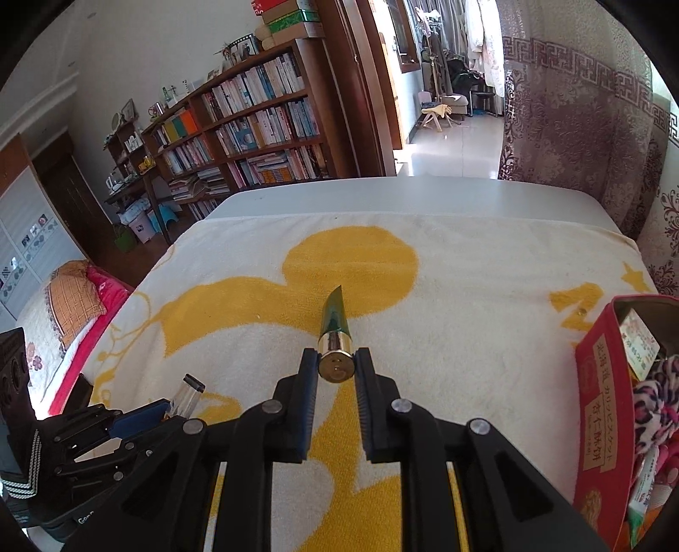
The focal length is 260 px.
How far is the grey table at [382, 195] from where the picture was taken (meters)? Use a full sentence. From the lens, the grey table at [382, 195] is about 0.376 m away.
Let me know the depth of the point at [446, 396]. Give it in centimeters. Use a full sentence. Seen from the camera, the point at [446, 396] lies at a depth of 15.7 cm.
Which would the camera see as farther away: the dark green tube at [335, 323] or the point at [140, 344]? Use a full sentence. For the dark green tube at [335, 323] versus the point at [140, 344], the deeper object is the point at [140, 344].
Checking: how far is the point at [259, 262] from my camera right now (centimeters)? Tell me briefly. The point at [259, 262] is at a depth of 31.9 cm.
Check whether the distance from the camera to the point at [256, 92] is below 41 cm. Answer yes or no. No
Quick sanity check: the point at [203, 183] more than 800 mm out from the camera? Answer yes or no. Yes
